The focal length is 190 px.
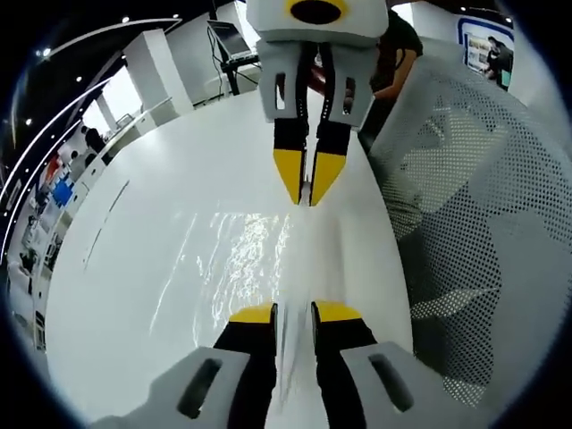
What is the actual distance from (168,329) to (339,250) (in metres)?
0.194

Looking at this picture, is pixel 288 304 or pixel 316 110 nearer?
pixel 288 304

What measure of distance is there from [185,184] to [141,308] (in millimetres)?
210

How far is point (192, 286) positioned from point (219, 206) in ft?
0.349

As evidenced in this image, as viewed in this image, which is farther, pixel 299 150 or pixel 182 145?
pixel 182 145

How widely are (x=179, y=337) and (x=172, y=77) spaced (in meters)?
4.716

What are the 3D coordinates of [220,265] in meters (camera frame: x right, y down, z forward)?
(-0.072, 0.051, 0.179)

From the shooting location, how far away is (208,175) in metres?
0.283

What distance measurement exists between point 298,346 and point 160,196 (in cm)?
32.1

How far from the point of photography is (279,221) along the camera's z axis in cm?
20.1

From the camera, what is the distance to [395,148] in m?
0.207

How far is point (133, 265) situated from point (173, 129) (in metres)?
0.567

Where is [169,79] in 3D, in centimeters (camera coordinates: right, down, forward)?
(-261.1, -292.8, 260.2)

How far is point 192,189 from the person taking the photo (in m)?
0.269

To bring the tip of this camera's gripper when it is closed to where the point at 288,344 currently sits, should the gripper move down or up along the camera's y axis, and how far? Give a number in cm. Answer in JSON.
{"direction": "down", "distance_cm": 5.1}

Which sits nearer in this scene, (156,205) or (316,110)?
(156,205)

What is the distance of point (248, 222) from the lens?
0.677ft

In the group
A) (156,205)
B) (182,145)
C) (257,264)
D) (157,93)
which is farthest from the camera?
(157,93)

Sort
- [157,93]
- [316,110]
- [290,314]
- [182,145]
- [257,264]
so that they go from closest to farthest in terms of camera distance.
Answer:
[290,314], [257,264], [316,110], [182,145], [157,93]

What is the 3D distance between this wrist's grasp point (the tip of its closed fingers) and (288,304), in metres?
0.032

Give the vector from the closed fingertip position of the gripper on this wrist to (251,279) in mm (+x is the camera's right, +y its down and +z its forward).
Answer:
(-34, 8, 41)

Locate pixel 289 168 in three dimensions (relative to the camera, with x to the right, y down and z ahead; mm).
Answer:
(-2, -35, 137)

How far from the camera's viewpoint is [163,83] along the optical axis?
254.3 cm

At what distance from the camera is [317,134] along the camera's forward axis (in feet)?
0.407

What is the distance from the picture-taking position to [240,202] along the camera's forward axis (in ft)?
0.749

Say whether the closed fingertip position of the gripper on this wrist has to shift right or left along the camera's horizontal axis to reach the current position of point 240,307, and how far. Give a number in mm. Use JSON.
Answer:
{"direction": "left", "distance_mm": 42}

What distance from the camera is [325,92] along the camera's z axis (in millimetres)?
113
